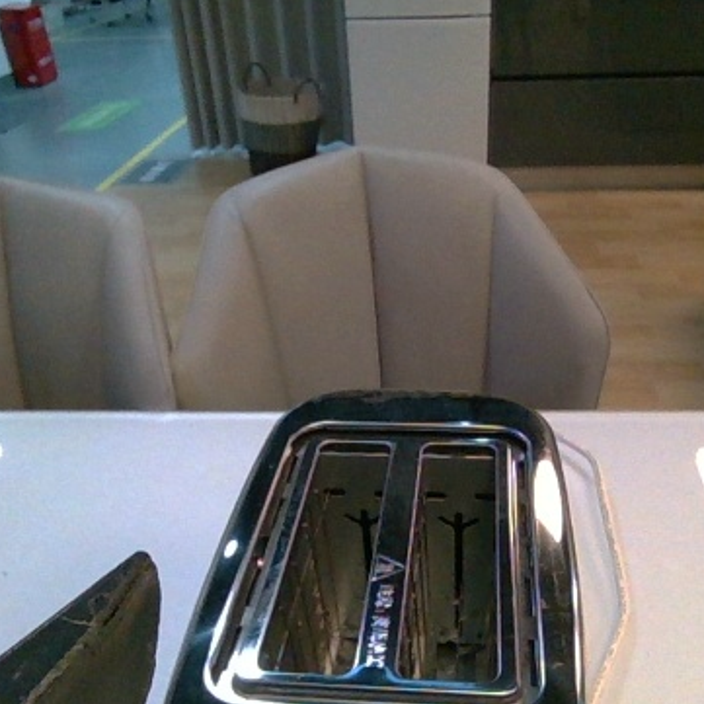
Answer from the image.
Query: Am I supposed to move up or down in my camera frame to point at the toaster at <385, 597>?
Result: Down
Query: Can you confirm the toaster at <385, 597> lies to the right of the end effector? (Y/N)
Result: N
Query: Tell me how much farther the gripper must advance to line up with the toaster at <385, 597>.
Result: Around 150 millimetres
